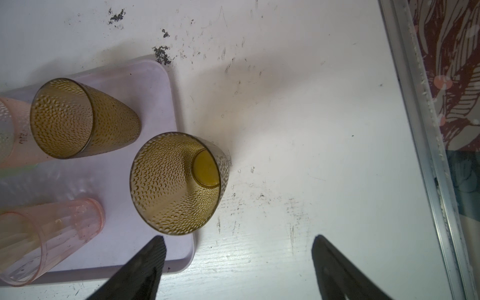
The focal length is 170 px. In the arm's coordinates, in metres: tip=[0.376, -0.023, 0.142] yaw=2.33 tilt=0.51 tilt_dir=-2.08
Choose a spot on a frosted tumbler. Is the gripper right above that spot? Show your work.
Frosted tumbler: pixel (44, 231)
Going straight down, the gripper lands at: (254, 189)
Offset right in the picture ~ -0.214 m
Offset up in the picture ~ -0.030 m
Picture right, in the arm's axes = (cos(yaw), sin(yaw)) = (cos(2.33), sin(2.33)) = (-0.688, 0.725)
Picture up, in the arm's axes = (-sin(yaw), cos(yaw)) = (-0.725, -0.688)
Move = offset right * picture right + offset up * picture up = -0.214 * (-0.688, 0.725) + (-0.030) * (-0.725, -0.688) = (0.169, -0.135) m
Goal = tip + move = (0.376, -0.023) + (0.169, -0.135) = (0.545, -0.158) m
Length of the move = sqrt(0.169**2 + (-0.135)**2) = 0.216 m
Lined up (within 0.02 m)? 0.216 >= 0.02, so no
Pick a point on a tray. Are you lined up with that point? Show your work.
Tray: pixel (95, 176)
Going straight down, the gripper lands at: (254, 189)
Offset right in the picture ~ -0.233 m
Offset up in the picture ~ 0.013 m
Picture right, in the arm's axes = (cos(yaw), sin(yaw)) = (cos(2.33), sin(2.33)) = (-0.688, 0.725)
Picture up, in the arm's axes = (-sin(yaw), cos(yaw)) = (-0.725, -0.688)
Move = offset right * picture right + offset up * picture up = -0.233 * (-0.688, 0.725) + 0.013 * (-0.725, -0.688) = (0.151, -0.178) m
Goal = tip + move = (0.376, -0.023) + (0.151, -0.178) = (0.527, -0.201) m
Length of the move = sqrt(0.151**2 + (-0.178)**2) = 0.233 m
Lined up (within 0.02 m)? 0.233 >= 0.02, so no
